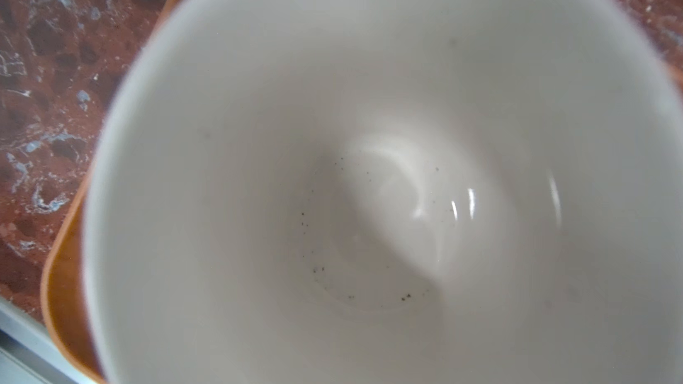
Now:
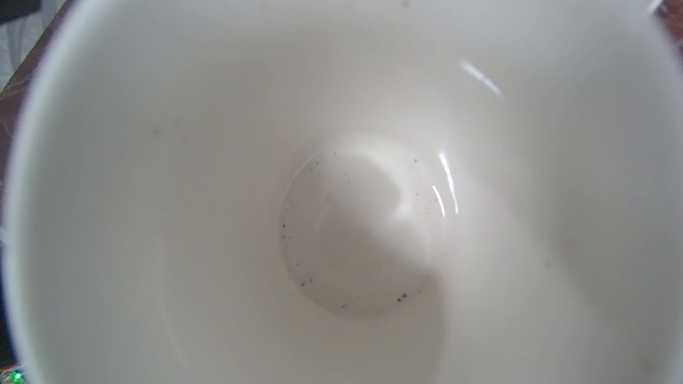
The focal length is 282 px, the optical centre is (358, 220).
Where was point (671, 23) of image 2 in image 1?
out of view
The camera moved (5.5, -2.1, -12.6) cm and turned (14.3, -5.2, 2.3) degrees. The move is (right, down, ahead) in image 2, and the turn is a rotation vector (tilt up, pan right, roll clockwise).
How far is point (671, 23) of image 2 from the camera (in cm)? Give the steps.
Match in image 1: out of view, so can't triangulate
Depth ≈ 24.7 cm
